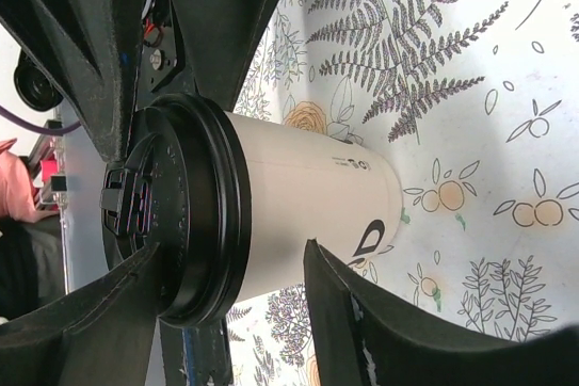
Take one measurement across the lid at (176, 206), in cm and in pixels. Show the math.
True size ≈ 8.1 cm
Endpoints: (176, 95), (176, 324)
Size in the image = 324 − 95 = 229 px
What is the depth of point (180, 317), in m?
0.149
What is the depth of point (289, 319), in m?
0.270
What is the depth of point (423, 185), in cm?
19.1
